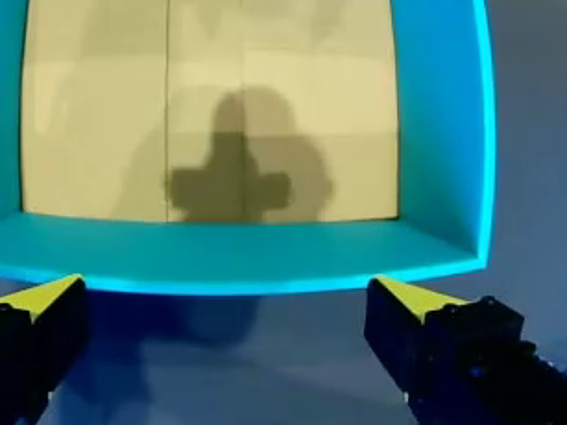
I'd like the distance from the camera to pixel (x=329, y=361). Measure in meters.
0.392 m.
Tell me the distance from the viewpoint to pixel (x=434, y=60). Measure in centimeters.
27.2 cm.
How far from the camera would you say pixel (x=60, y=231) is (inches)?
10.8 in.
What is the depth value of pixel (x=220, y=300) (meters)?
0.361 m.
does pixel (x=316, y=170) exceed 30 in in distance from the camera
No.
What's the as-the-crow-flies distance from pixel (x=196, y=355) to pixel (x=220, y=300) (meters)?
0.068 m.
